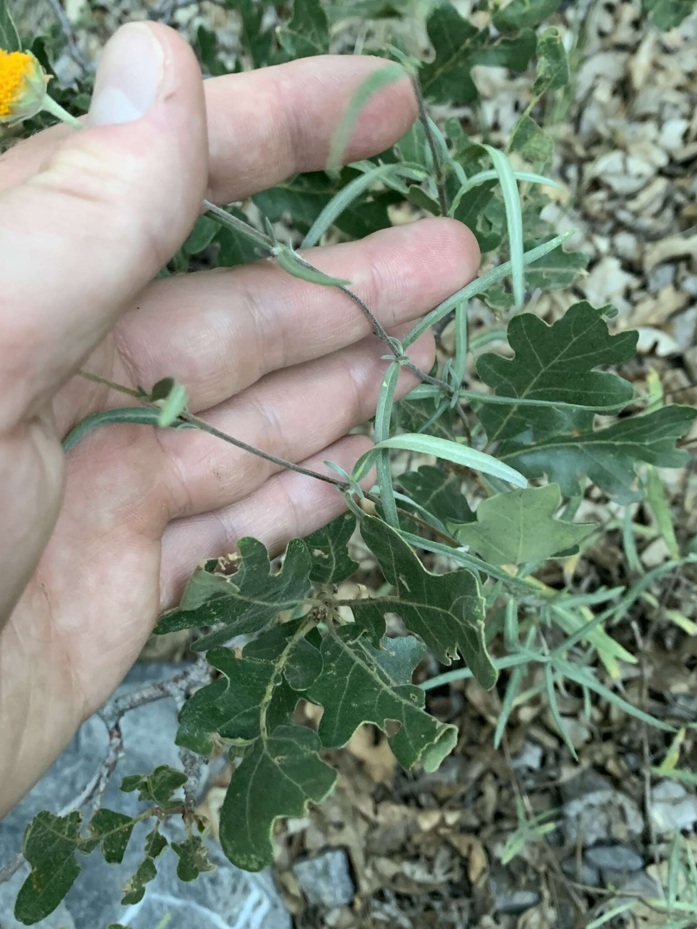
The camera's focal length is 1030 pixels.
Input: distance from the narrow green leaf at (442, 452) to the twining vine stem at (270, 457), in inches? Leave out the unit.
Output: 1.4
Input: i need the depth for the narrow green leaf at (442, 452)
Measure in inches. Leave out the unit.
Output: 8.4
Input: The point at (38, 709) from the hairy stem at (430, 147), distance, in inches? Leave out the unit.
Output: 6.3
